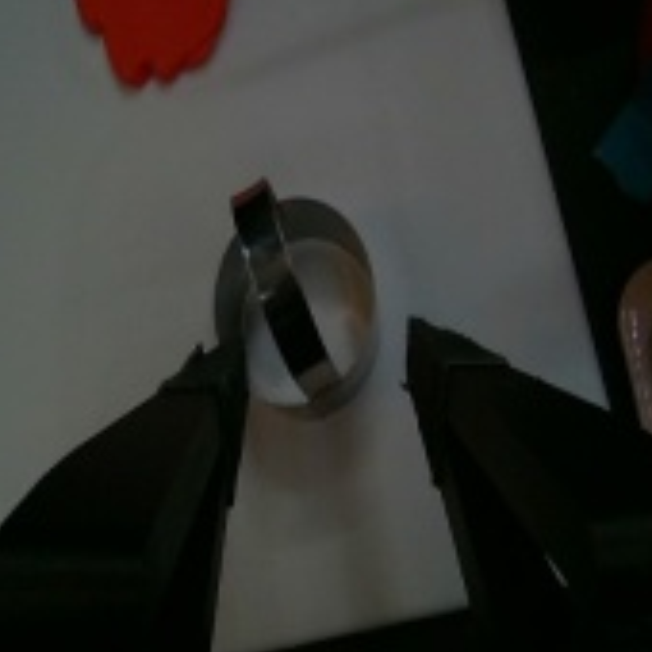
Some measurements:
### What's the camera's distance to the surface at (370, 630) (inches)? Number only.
8.3

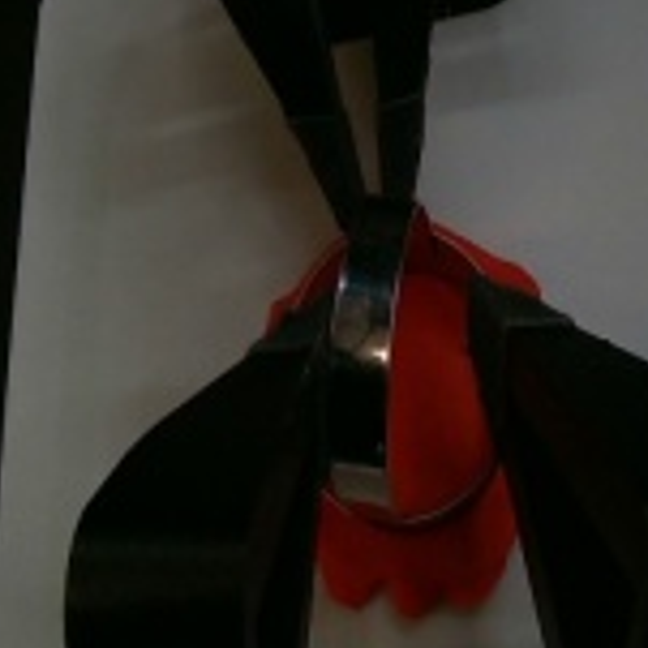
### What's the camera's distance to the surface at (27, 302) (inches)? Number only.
9.6

